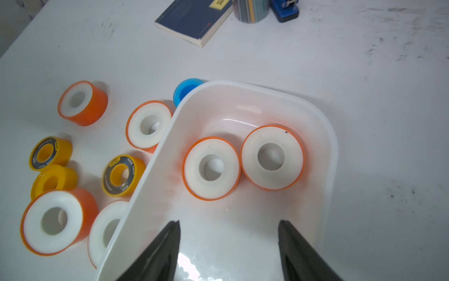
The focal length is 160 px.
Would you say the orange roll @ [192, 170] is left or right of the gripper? Left
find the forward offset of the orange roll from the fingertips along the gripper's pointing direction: 3.6 in
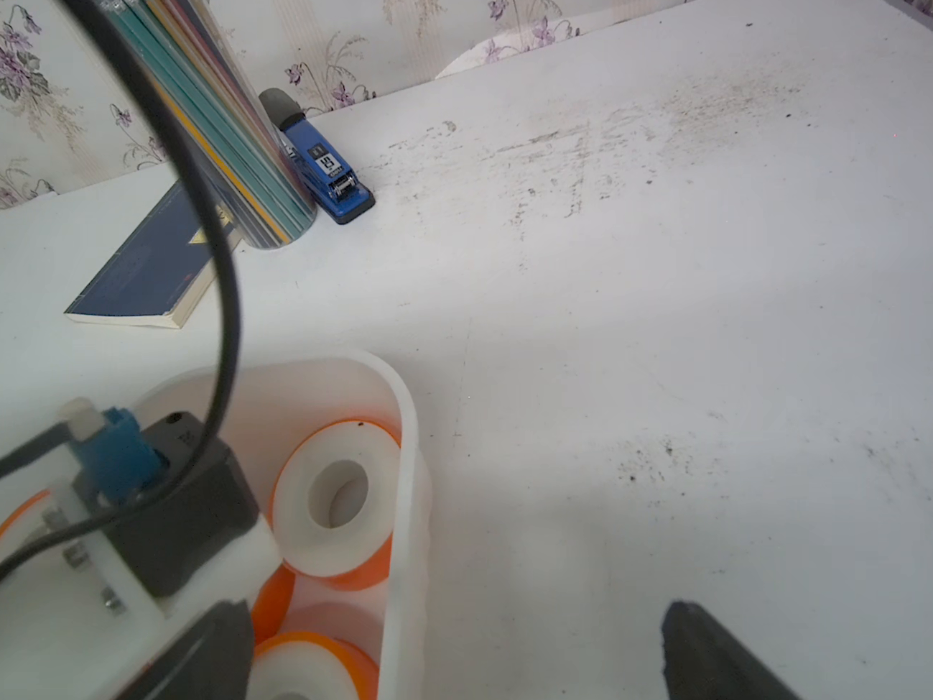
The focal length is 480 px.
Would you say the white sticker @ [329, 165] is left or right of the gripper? Left
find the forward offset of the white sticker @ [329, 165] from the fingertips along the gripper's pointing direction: 13.3 in
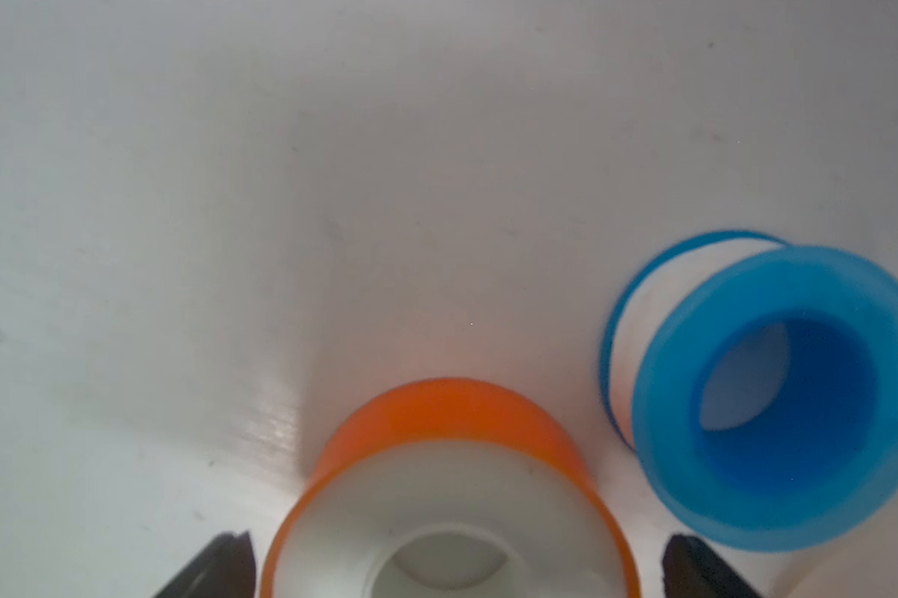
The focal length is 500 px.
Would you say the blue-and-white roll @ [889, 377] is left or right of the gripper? Right
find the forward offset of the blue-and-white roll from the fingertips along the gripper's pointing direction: 0.4 in
